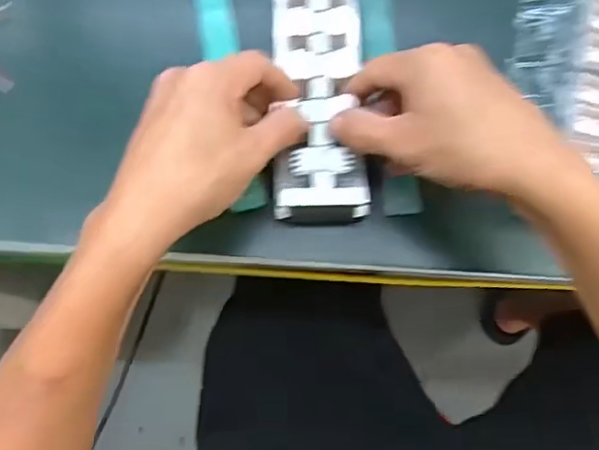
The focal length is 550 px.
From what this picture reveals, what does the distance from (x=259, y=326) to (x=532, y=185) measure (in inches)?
13.79

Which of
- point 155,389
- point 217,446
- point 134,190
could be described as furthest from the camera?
point 155,389

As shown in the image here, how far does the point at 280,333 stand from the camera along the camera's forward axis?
0.56 meters

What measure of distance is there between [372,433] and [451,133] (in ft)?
1.09

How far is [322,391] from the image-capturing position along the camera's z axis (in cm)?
53.8

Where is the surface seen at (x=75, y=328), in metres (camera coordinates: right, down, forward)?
(-0.107, 0.049, 0.264)

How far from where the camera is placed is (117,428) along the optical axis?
1.05 metres

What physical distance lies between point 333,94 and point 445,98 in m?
0.09

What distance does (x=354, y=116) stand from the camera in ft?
1.07

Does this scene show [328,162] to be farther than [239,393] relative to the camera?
No

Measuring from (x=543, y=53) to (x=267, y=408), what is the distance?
1.269 ft

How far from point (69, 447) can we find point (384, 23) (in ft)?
1.17

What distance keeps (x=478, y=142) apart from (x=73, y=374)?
0.754 feet

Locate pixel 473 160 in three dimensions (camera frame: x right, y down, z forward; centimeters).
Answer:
(8.9, -3.3, 28.0)

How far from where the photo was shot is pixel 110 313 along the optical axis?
0.27 m

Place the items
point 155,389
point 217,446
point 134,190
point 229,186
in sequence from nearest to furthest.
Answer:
point 134,190
point 229,186
point 217,446
point 155,389

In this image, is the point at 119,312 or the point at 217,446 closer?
the point at 119,312

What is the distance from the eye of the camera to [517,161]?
10.59 inches

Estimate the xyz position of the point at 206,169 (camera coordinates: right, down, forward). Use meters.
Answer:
(-0.048, -0.029, 0.282)

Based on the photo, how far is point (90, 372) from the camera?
0.28m

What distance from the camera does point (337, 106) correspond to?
34.9cm

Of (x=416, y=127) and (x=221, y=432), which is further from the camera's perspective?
(x=221, y=432)

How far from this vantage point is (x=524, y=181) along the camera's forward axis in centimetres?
27.0
